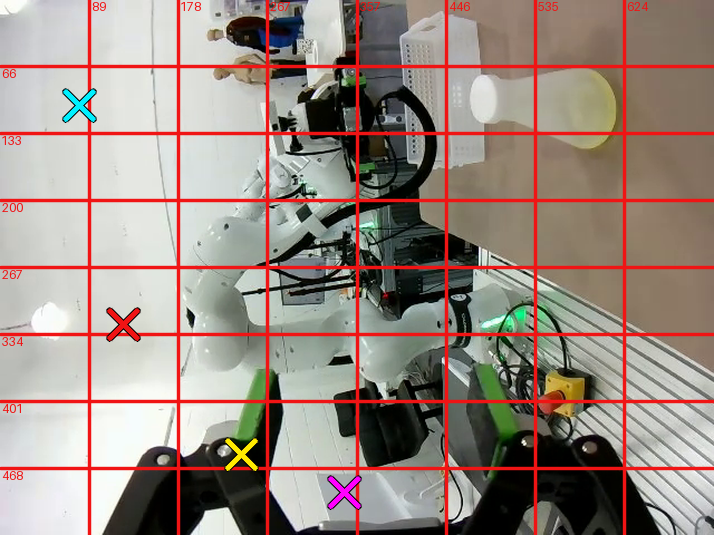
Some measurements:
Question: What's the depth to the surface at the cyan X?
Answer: About 293 cm.

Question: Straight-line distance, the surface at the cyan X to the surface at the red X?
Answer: About 224 cm.

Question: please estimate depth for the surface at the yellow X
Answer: About 10 cm.

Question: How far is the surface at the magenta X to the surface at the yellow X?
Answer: About 138 cm.

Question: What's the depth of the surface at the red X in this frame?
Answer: About 364 cm.

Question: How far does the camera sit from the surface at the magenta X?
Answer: About 128 cm.

